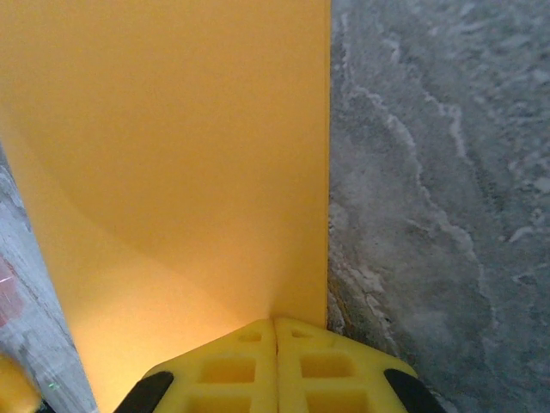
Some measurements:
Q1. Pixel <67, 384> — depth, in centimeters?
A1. Relative to the camera, pixel <67, 384> sits at a depth of 26.9 centimeters.

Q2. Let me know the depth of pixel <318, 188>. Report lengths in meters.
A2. Pixel <318, 188> lies at roughly 0.069 meters from the camera.

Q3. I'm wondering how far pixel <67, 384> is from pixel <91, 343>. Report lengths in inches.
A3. Going straight from pixel <91, 343> to pixel <67, 384> covers 6.8 inches.

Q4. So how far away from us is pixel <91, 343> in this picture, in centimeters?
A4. Pixel <91, 343> sits 14.6 centimeters from the camera.

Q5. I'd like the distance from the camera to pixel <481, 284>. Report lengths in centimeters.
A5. Along the camera's viewing axis, pixel <481, 284> is 5.8 centimeters out.

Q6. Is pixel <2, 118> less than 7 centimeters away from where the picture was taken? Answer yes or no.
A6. No.

